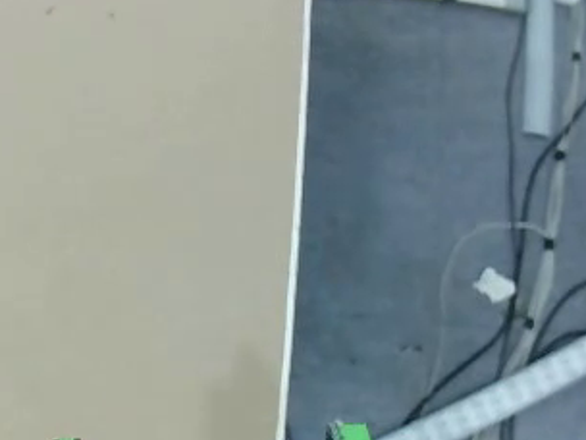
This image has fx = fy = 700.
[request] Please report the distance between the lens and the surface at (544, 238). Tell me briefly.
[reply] The camera is separated from the surface at (544, 238) by 1.215 m.
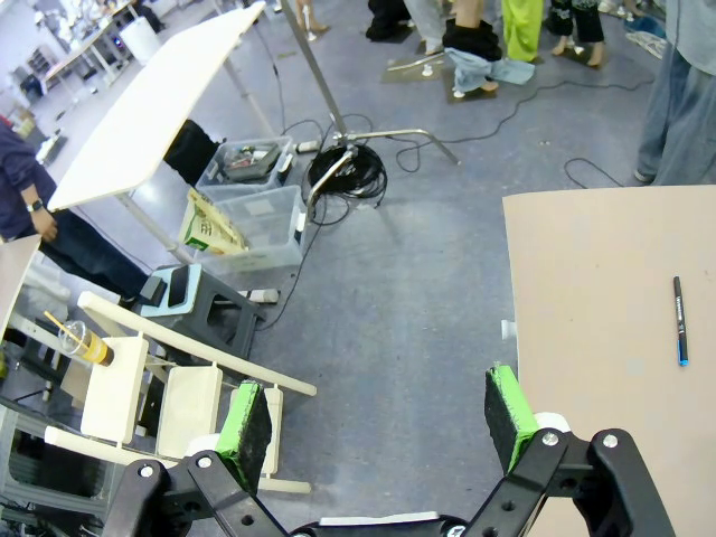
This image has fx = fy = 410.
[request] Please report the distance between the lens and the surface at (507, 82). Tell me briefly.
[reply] The camera is separated from the surface at (507, 82) by 2.063 m.
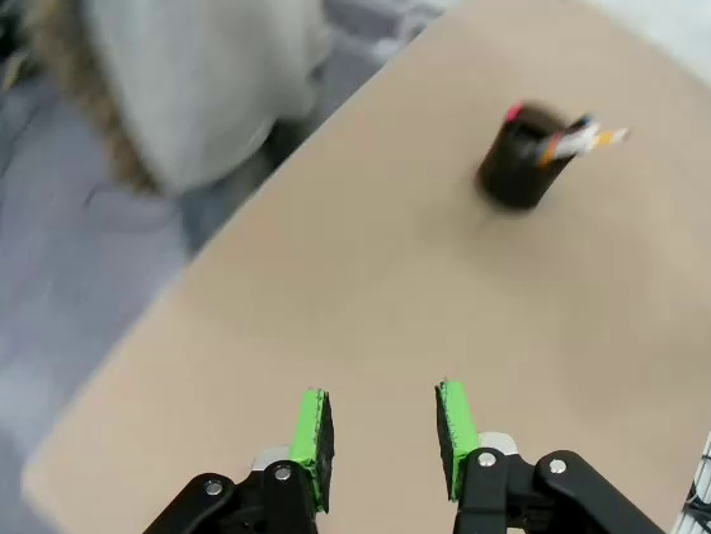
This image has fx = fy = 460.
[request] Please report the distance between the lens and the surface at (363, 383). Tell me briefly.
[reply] The camera is separated from the surface at (363, 383) by 0.402 m.
